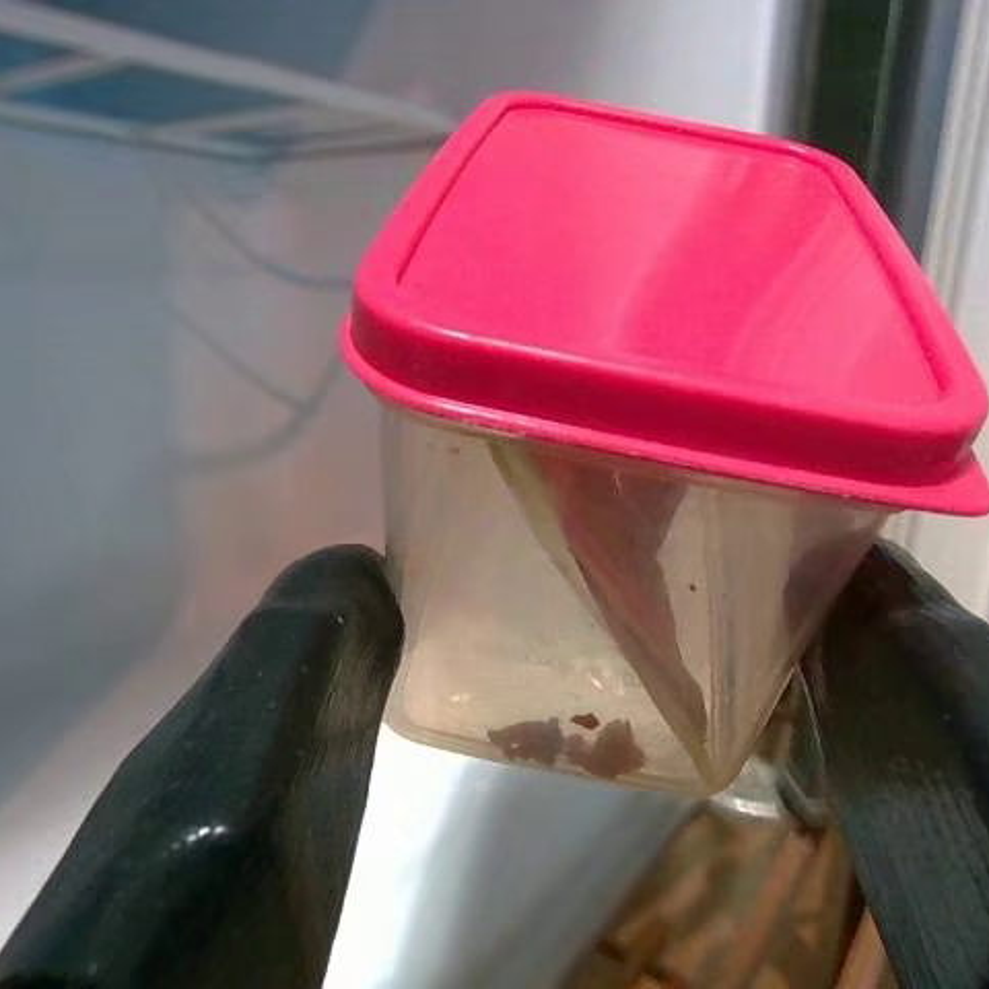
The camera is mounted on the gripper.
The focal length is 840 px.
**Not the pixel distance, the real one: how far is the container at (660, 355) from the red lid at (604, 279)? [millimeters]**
16 mm

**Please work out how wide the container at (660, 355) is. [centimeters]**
5.1 cm

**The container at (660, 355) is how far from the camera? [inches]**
2.8 in

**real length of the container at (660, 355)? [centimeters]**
10.0 cm

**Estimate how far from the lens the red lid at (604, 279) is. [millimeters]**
85 mm

